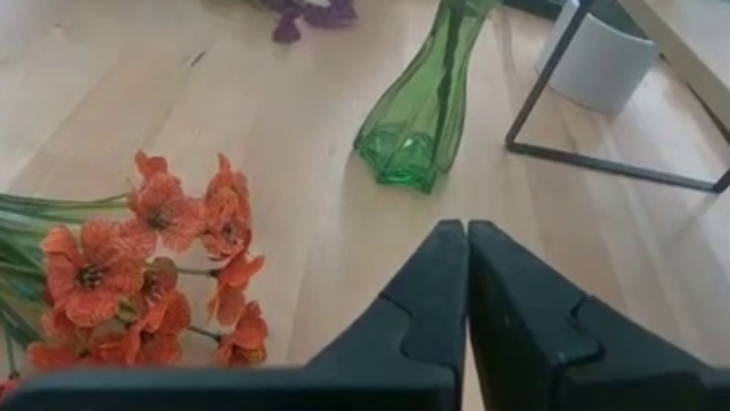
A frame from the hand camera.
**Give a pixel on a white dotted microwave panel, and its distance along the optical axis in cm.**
The camera can't see the white dotted microwave panel from here.

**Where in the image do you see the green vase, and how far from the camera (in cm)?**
(419, 100), 34.7 centimetres

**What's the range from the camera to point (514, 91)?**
50.0 centimetres

